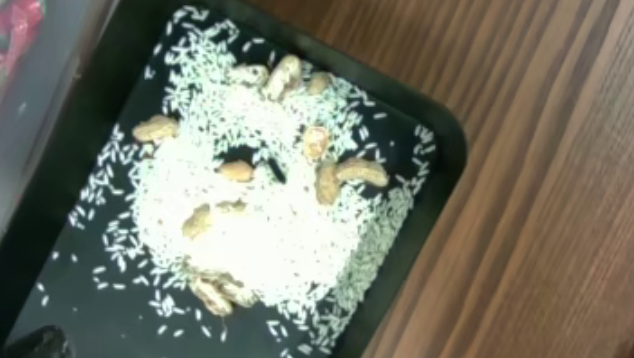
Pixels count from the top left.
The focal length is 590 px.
<question>What's the camera's distance to pixel (x=488, y=18)? Measure in cm. A rough figure will do. Use a full sentence.</question>
<answer>Pixel (x=488, y=18) sits 31 cm from the camera.</answer>
<question>Looking at this photo, what's the depth of pixel (x=161, y=190)? Measure in cm. A rough figure will do. Use a full sentence.</question>
<answer>The image puts pixel (x=161, y=190) at a depth of 33 cm.</answer>
<question>what depth is pixel (x=569, y=201) at
Measure in cm. A rough figure will do. Use a full sentence.</question>
<answer>The scene depth at pixel (x=569, y=201) is 32 cm.</answer>
